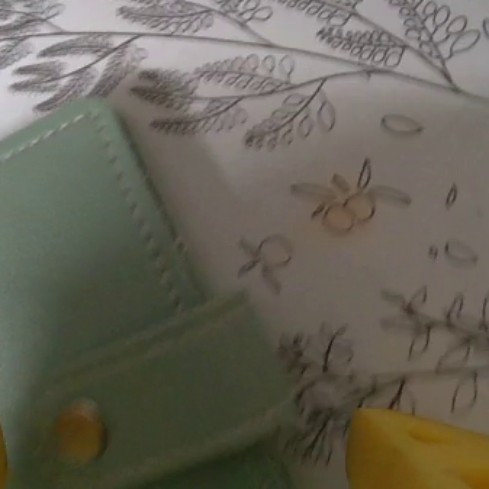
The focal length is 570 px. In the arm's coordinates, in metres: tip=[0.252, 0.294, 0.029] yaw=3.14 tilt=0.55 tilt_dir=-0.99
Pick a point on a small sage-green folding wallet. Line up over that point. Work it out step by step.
Small sage-green folding wallet: at (25, 288)
Spot straight below the gripper: (176, 437)
Offset right in the image ≈ -0.029 m
Offset up in the image ≈ 0.024 m
Image right, in the arm's axes = (cos(yaw), sin(yaw)) = (cos(3.14), sin(3.14)) = (-1.000, 0.002)
Image up, in the arm's axes = (-sin(yaw), cos(yaw)) = (-0.002, -1.000)
Move = offset right × image right + offset up × image up = -0.029 × (-1.000, 0.002) + 0.024 × (-0.002, -1.000) = (0.029, -0.024) m
Goal = tip + move = (0.252, 0.294) + (0.029, -0.024) = (0.281, 0.270) m
Length of the move = √(0.029² + (-0.024)²) = 0.038 m
Lined up before moving (within 0.02 m)? 0.038 ≥ 0.02, so no
